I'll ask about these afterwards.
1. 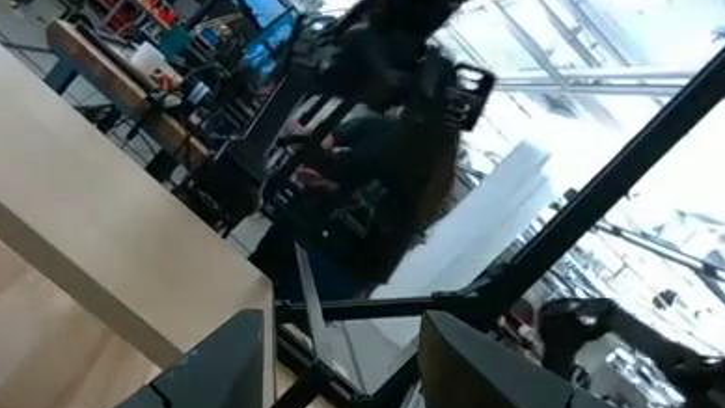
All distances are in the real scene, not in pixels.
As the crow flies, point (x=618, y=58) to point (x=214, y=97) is 302 cm.
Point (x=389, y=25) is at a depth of 54 cm.
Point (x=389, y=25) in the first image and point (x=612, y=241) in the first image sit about 433 cm from each other.
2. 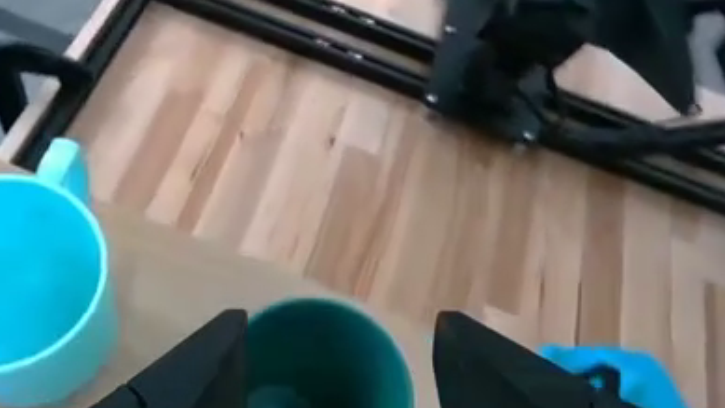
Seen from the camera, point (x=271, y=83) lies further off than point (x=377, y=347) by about 36 cm.
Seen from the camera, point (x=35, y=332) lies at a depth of 30 cm.
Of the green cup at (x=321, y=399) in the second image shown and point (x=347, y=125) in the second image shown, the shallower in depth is the green cup at (x=321, y=399) in the second image shown.
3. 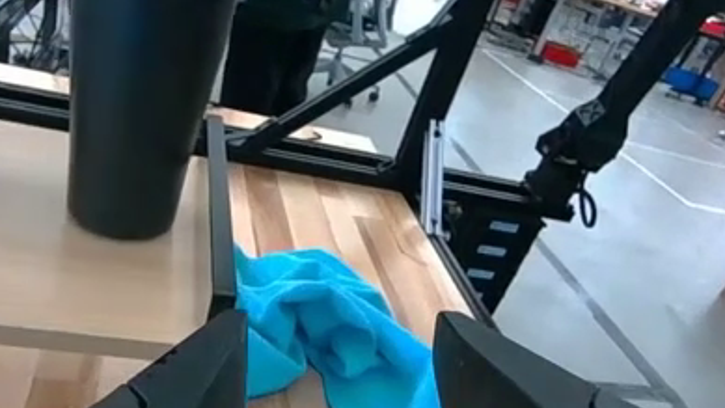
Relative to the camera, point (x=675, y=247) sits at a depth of 347 cm.
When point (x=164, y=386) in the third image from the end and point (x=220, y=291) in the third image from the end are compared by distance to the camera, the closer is point (x=164, y=386) in the third image from the end.
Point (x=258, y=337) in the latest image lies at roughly 43 cm from the camera.
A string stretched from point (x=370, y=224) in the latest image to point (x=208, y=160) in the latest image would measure 38 cm.
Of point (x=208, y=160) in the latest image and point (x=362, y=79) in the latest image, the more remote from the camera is point (x=362, y=79) in the latest image.
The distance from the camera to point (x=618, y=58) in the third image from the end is 402 cm.
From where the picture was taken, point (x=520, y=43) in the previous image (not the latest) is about 59 cm away.
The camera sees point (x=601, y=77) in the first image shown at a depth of 401 cm.
